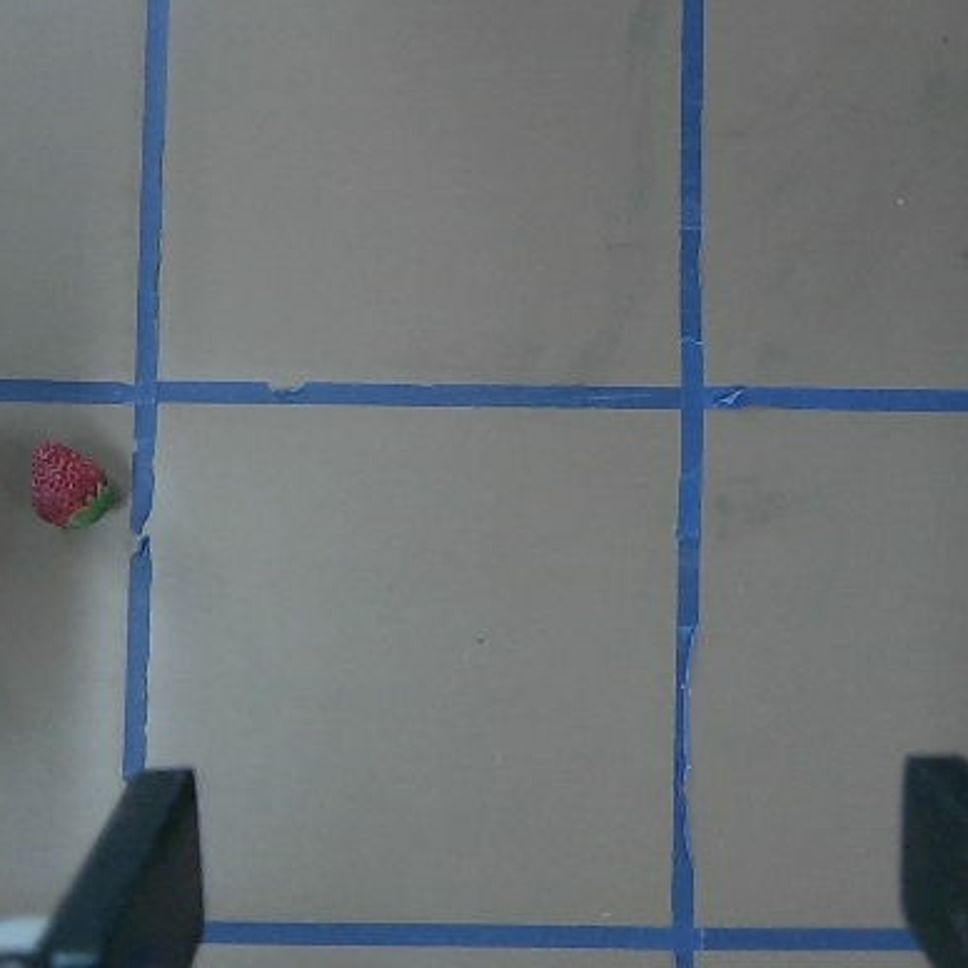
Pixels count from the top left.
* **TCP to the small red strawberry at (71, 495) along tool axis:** 324 mm
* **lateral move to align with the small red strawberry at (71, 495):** left 177 mm
